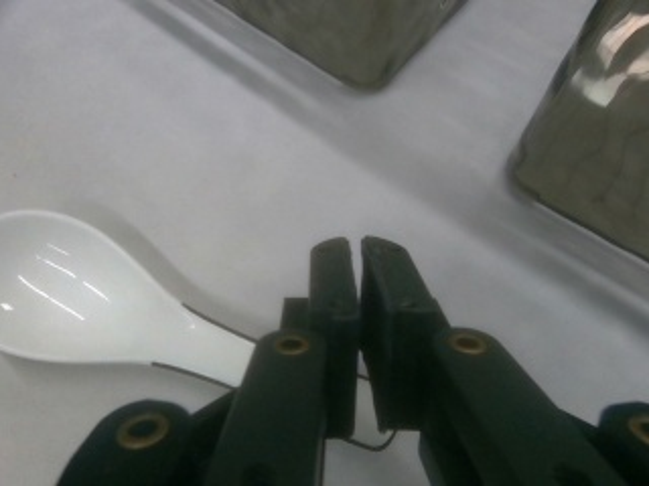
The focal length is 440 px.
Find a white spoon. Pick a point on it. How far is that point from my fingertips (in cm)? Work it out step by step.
Where the fingertips would meet: at (350, 277), depth ~ 11.2 cm
White spoon: at (51, 294), depth ~ 13.6 cm
Forward = object depth - fingertip depth = 13.6 - 11.2 = 2.4 cm
Right of the fingertips ~ -9.1 cm
Down from the fingertips ~ 0.7 cm
Total distance = sqrt(forward**2 + right**2 + down**2) = sqrt(2.4**2 + (-9.1)**2 + 0.7**2) = 9.4 cm
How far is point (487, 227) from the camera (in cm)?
14.0
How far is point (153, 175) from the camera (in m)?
0.157
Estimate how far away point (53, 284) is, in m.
0.136
